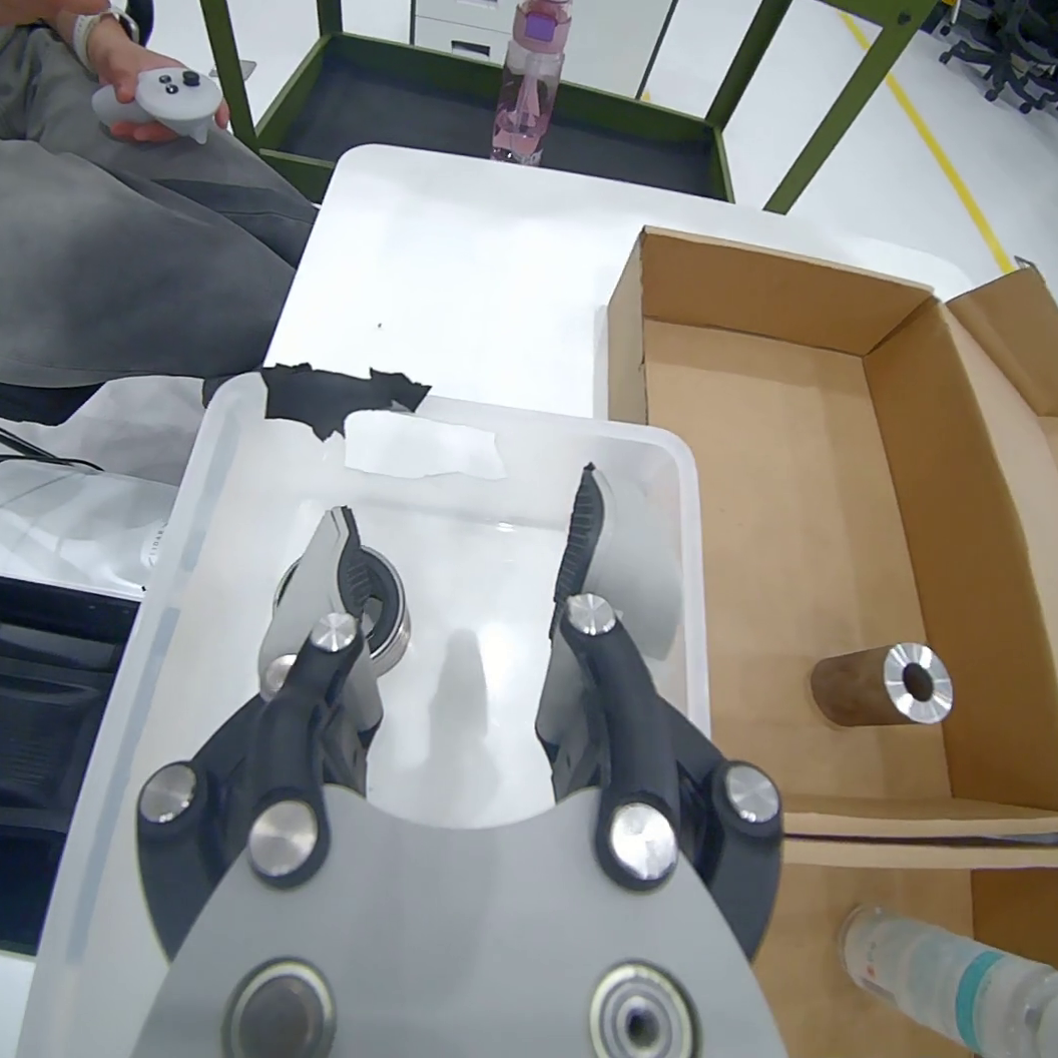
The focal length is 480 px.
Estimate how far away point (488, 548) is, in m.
0.280
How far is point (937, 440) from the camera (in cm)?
29.2
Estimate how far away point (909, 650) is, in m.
0.223
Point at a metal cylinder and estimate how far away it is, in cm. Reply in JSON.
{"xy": [884, 685], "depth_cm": 21.7}
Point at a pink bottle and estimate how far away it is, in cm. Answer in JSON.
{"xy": [527, 90], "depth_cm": 60.1}
